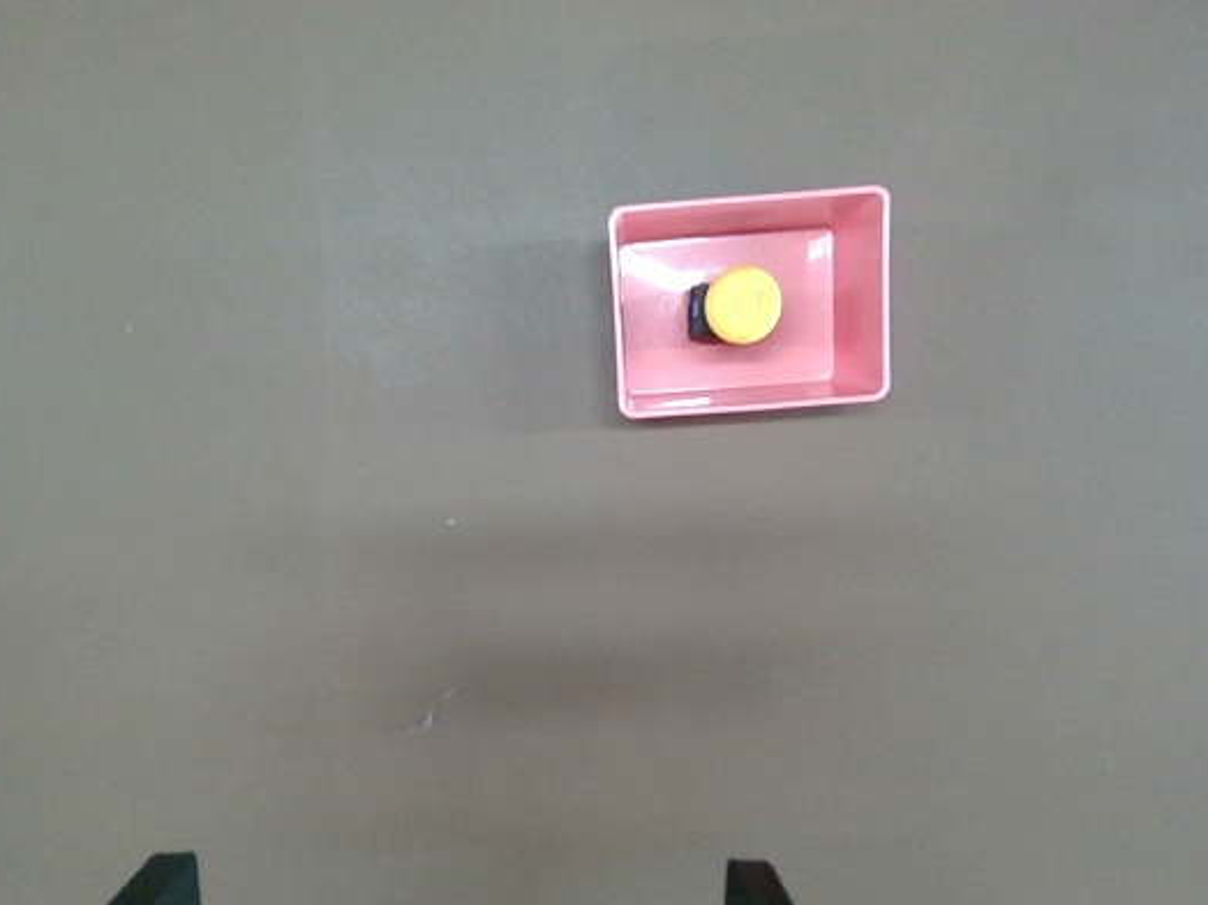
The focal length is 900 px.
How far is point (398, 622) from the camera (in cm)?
58.0
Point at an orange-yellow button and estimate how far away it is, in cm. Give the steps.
Pixel: (744, 303)
Opposite edges: (734, 268), (734, 345)
Size in the image = 345 − 268 = 77 px
Real size ≈ 3.8 cm
Depth = focal length × real size ÷ size in the image = 900 × 3.8 ÷ 77 = 44.4 cm
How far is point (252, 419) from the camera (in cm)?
55.5
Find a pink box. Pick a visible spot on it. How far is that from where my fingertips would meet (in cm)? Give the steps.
Where the fingertips would meet: at (471, 882), depth ≈ 16.4 cm
Pink box: at (860, 303), depth ≈ 49.5 cm
Forward = object depth − fingertip depth = 49.5 − 16.4 = 33.1 cm
Right of the fingertips ≈ 19.4 cm
Down from the fingertips ≈ -20.1 cm
Distance = √(forward² + right² + down²) = √(33.1² + 19.4² + (-20.1)²) = 43.3 cm
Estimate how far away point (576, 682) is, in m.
0.585
